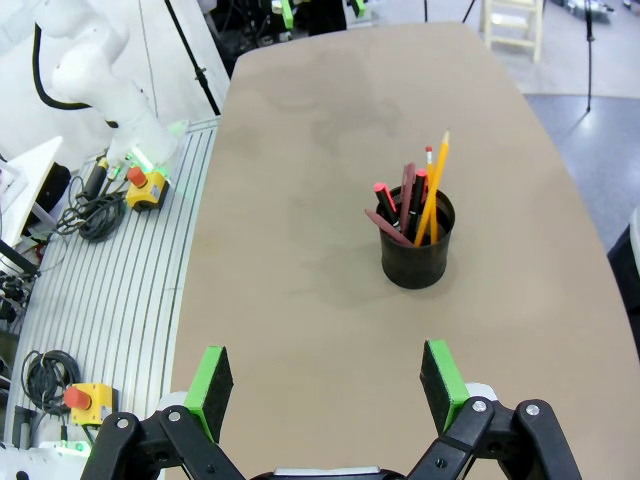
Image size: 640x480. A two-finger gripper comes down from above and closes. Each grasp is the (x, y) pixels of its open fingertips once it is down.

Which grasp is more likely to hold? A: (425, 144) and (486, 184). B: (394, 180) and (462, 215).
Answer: B

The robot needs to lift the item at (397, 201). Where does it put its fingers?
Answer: [[394, 183], [454, 232]]

